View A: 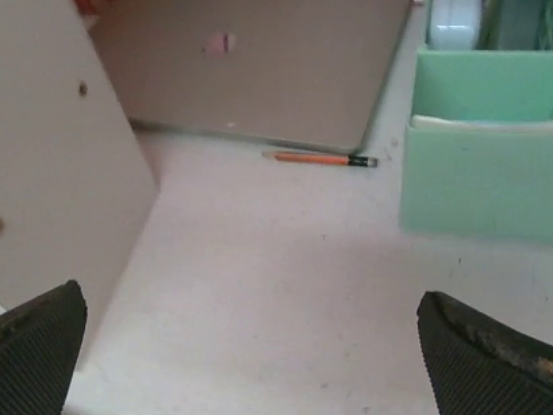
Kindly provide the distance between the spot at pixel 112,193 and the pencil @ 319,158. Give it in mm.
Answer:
~149 millimeters
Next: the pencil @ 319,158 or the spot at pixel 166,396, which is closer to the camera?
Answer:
The spot at pixel 166,396
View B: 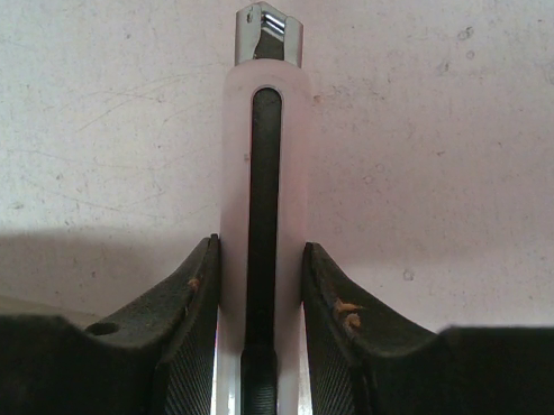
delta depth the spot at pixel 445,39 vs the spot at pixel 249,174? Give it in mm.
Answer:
~45 millimeters
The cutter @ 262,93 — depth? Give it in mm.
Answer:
~124 millimeters
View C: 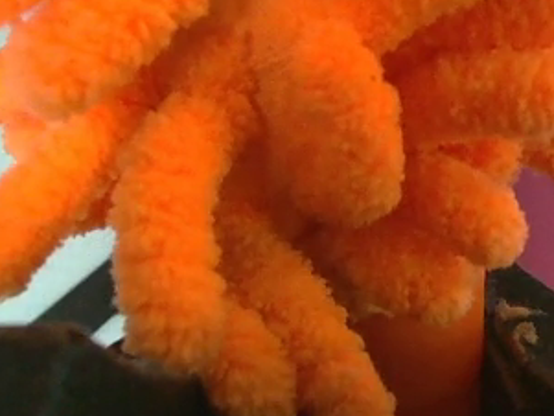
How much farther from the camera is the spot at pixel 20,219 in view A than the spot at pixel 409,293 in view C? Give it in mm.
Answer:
184 millimeters
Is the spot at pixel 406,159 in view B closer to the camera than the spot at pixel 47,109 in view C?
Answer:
No
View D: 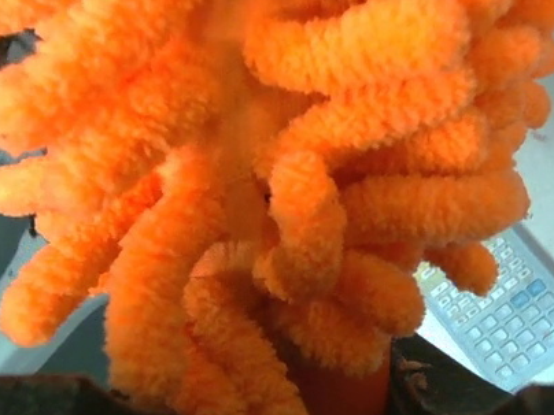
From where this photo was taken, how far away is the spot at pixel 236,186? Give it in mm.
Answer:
~74 millimeters
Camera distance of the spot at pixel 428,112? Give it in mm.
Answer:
~66 millimeters
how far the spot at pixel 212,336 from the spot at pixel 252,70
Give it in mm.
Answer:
~35 millimeters
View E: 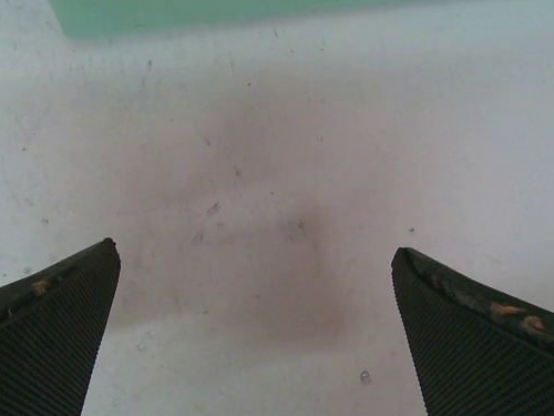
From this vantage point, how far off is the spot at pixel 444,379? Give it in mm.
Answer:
~102 millimeters
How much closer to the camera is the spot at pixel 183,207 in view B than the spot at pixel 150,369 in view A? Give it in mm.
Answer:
135 millimeters
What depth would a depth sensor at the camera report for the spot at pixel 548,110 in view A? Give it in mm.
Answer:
~319 millimeters
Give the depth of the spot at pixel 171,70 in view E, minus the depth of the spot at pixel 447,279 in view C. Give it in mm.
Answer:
148 millimeters
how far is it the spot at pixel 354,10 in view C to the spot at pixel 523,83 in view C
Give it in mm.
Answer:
~17 millimeters
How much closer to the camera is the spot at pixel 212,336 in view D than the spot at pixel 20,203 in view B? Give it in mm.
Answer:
103 millimeters
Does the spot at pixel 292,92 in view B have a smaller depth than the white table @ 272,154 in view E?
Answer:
Yes
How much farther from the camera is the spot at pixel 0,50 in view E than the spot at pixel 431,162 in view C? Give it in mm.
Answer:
137 millimeters
